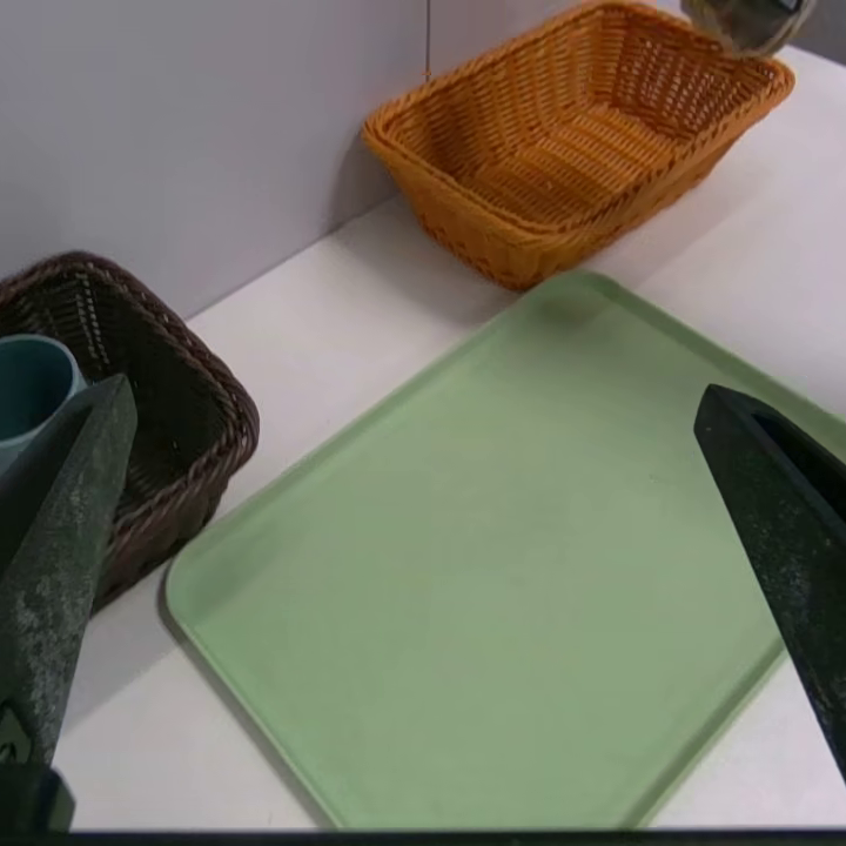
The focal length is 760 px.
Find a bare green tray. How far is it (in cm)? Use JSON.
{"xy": [468, 609], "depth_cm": 42.3}
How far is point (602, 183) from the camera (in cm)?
62.3
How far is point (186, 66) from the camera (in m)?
0.44
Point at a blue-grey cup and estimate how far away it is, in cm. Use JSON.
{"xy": [4, 391], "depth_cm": 41.8}
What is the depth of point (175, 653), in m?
0.42
